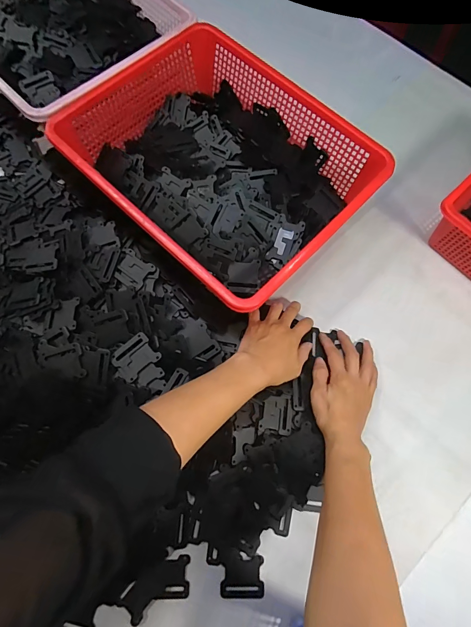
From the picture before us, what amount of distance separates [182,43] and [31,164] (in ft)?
1.031

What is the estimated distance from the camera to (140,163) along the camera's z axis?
49.2 cm

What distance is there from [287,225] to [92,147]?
12.48 inches

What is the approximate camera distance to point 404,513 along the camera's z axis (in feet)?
1.424

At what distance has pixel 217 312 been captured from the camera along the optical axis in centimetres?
45.4

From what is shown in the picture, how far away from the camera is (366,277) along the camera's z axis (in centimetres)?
53.3

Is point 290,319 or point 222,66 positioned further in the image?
point 222,66

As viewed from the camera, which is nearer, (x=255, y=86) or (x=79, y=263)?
(x=79, y=263)

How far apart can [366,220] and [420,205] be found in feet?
0.376

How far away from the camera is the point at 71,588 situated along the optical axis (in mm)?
209

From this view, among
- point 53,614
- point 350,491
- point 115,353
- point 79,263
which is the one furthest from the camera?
point 79,263

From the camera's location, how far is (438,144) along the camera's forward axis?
2.088 ft

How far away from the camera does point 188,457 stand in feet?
1.016

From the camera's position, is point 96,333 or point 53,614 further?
point 96,333

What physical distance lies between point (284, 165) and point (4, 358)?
0.473 meters

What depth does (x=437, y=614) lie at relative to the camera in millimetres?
426

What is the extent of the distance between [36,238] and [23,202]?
94mm

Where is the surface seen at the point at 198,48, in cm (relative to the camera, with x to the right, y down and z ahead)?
(-5.7, -41.5, 53.5)

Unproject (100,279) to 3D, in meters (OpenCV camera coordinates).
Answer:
(-0.179, -0.045, 0.453)

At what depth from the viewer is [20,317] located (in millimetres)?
450

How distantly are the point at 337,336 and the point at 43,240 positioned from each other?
44.8cm

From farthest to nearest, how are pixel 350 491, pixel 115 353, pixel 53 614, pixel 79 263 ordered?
pixel 79 263 > pixel 115 353 > pixel 350 491 > pixel 53 614

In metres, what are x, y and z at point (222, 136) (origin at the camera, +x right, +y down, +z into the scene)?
(-0.021, -0.281, 0.542)
